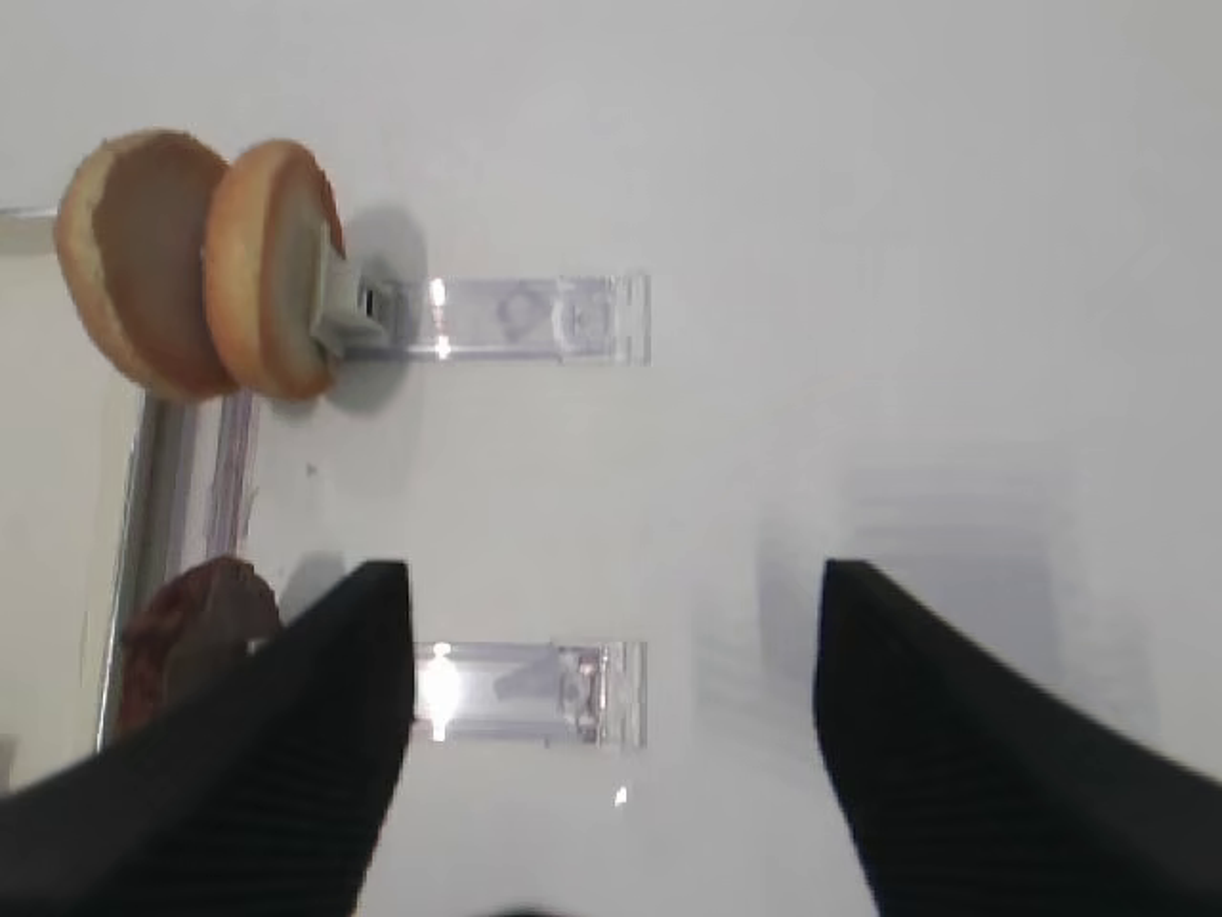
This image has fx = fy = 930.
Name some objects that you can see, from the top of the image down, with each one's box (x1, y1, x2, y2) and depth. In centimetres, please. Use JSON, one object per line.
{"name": "brown bread bun", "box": [53, 130, 237, 401], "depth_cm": 30.2}
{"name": "brown bread bun", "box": [204, 139, 344, 399], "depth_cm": 30.7}
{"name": "white tray", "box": [0, 210, 141, 793], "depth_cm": 39.6}
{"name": "clear plastic strip", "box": [349, 273, 651, 365], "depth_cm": 38.8}
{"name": "clear plastic strip", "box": [414, 642, 645, 749], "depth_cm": 36.1}

